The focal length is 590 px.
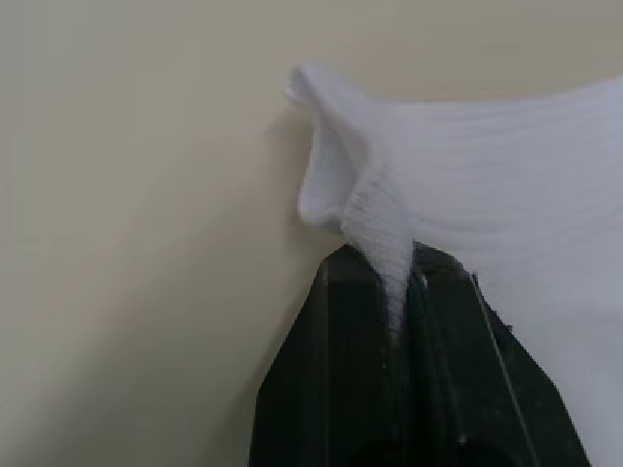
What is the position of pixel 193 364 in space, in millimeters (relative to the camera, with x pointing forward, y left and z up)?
(99, 19, -21)

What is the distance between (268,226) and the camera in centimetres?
10.9

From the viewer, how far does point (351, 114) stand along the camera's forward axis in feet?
0.325

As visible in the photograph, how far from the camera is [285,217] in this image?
0.359 ft

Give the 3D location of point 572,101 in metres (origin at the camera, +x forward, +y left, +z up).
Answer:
(0.114, -0.052, 0.026)

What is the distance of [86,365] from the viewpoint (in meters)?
0.101

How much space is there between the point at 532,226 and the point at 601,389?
1.11 inches

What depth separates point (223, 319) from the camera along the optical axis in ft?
0.336

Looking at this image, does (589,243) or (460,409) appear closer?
(460,409)

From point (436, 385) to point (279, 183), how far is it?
0.202ft

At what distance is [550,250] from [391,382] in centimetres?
5.3

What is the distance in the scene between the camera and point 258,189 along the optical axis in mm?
114

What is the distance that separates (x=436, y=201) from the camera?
100 millimetres

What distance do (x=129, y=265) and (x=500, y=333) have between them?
69mm

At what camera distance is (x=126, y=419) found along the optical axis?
0.096 metres

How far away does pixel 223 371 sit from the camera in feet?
0.322

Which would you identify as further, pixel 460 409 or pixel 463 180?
pixel 463 180

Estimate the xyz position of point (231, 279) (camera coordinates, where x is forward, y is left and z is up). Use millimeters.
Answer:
(106, 14, -8)

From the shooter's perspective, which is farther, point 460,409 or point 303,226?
point 303,226

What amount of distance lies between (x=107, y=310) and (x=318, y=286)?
0.160 feet
